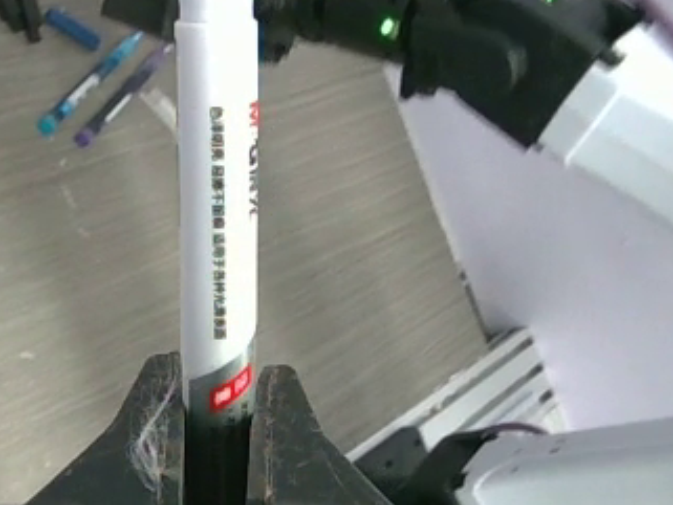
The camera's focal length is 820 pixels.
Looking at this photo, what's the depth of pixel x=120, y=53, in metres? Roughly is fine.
roughly 0.60m
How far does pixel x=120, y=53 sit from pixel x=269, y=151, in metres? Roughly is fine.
roughly 0.15m
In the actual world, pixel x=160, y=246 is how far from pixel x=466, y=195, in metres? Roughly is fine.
roughly 0.40m
